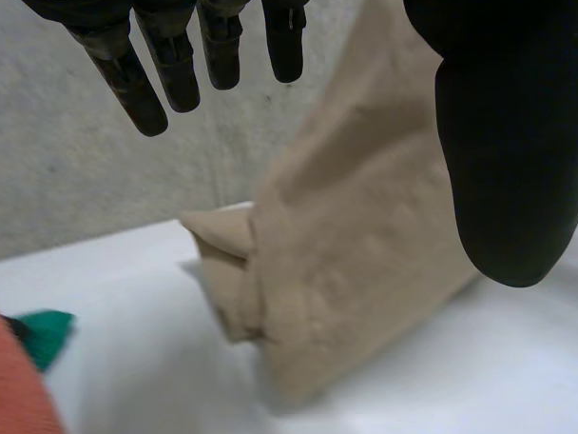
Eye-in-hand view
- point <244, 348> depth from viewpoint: 9.9 inches
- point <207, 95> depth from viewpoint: 21.1 inches
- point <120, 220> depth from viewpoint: 20.6 inches
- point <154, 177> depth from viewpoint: 20.9 inches
